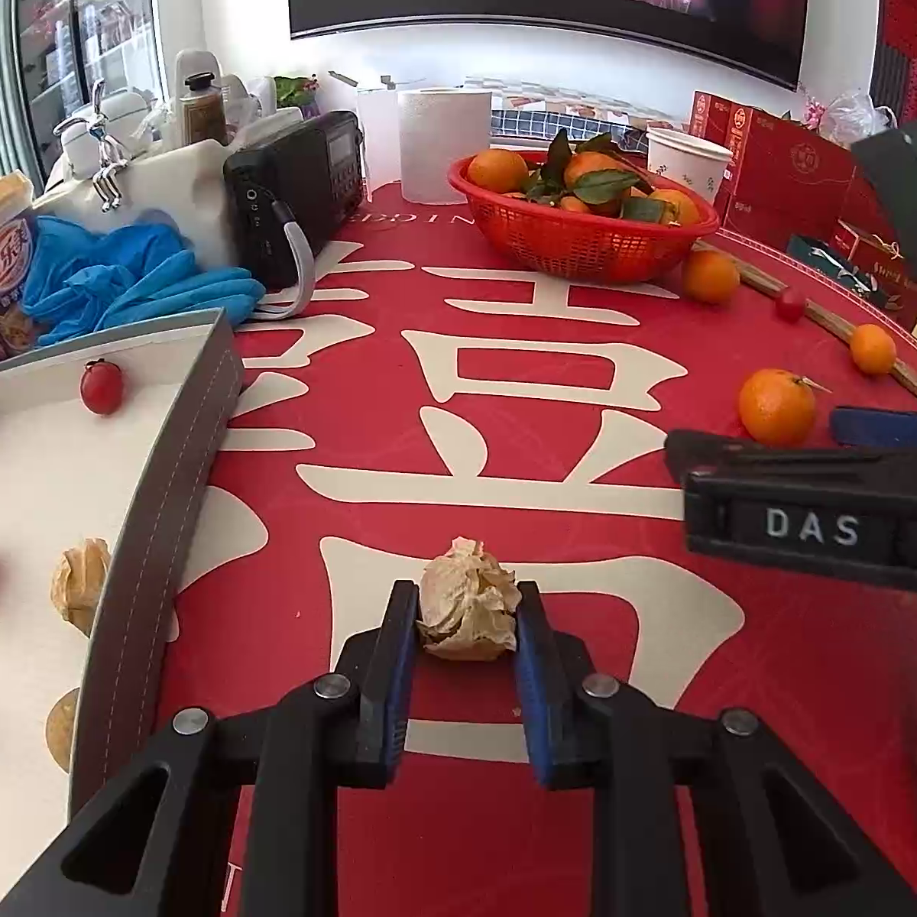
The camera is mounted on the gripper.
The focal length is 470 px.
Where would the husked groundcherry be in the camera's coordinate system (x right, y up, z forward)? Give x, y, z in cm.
[0.2, -2.9, 10.2]
